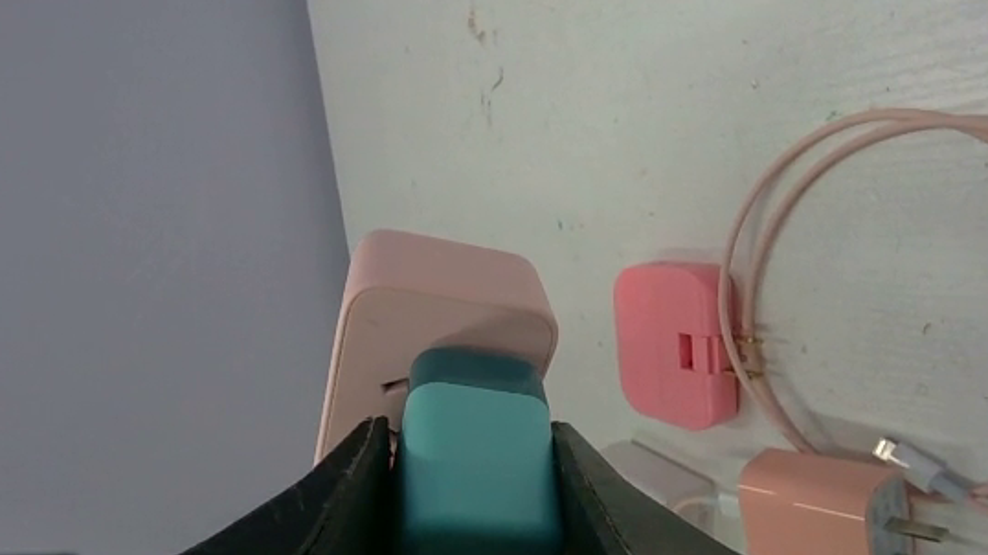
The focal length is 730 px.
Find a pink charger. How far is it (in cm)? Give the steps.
Pixel: (678, 379)
Edge pixels: (660, 261), (686, 426)
Span in the image = √((686 − 660)² + (426 − 261)²) = 167 px
Physical span ≈ 6.6 cm
Depth = focal length × physical span ÷ span in the image = 730 × 6.6 ÷ 167 = 28.9 cm
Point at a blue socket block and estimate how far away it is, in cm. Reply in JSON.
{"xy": [480, 526], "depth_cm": 11.2}
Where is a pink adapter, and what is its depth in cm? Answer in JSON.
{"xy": [421, 294], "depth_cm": 13.8}
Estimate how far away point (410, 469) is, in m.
0.12
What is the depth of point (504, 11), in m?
0.37
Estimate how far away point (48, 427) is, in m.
0.62
